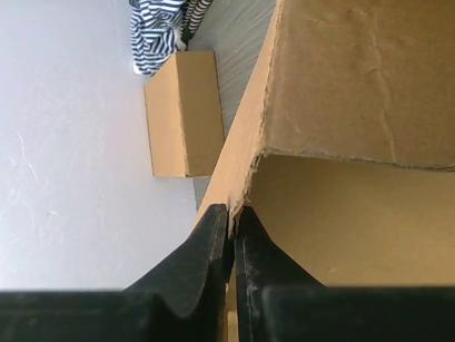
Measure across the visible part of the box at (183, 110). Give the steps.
Actual size ≈ 17.9 cm
Edges: (177, 52), (190, 176)
Size in pixels = √((190 - 177)² + (176 - 52)²) = 125 px
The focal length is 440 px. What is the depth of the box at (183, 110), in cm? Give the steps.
Distance = focal length · actual size / size in pixels = 440 · 17.9 / 125 = 63.0 cm
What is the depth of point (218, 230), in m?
0.115
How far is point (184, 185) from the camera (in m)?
0.898
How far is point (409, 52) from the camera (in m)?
0.105
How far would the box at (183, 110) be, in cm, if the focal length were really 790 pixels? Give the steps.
Distance = focal length · actual size / size in pixels = 790 · 17.9 / 125 = 113.1 cm
